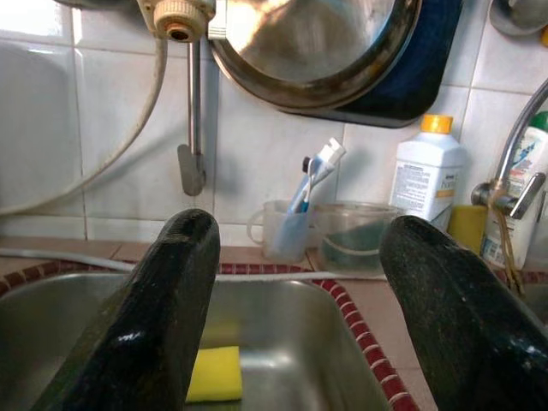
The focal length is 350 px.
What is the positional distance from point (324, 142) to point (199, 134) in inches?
7.41

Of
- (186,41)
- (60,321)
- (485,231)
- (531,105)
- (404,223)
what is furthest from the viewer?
(485,231)

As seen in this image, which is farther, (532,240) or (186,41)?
(532,240)

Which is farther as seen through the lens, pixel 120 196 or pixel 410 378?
pixel 120 196

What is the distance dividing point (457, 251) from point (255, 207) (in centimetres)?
47.2

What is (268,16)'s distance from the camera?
1.350 ft

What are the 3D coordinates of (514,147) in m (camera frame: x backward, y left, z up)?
(-0.526, -0.368, 0.086)

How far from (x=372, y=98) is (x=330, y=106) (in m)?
0.061

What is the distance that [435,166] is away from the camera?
45.3 cm

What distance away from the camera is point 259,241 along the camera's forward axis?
52.6 centimetres

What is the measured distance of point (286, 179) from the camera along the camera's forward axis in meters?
0.536

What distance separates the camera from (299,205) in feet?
1.572

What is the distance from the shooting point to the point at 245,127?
19.97 inches

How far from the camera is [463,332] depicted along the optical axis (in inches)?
2.53

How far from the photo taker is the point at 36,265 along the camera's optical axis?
438mm

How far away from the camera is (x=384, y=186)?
1.827ft

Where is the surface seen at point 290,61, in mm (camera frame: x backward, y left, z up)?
(-423, -19, 175)

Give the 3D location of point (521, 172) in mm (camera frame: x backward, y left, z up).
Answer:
(-527, -381, 48)

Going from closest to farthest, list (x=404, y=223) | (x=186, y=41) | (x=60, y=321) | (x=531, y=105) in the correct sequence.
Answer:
1. (x=404, y=223)
2. (x=186, y=41)
3. (x=60, y=321)
4. (x=531, y=105)

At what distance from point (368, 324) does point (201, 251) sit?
0.340 meters

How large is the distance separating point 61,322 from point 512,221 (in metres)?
0.664

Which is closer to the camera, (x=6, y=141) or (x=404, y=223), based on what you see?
(x=404, y=223)

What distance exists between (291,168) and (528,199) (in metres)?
0.351
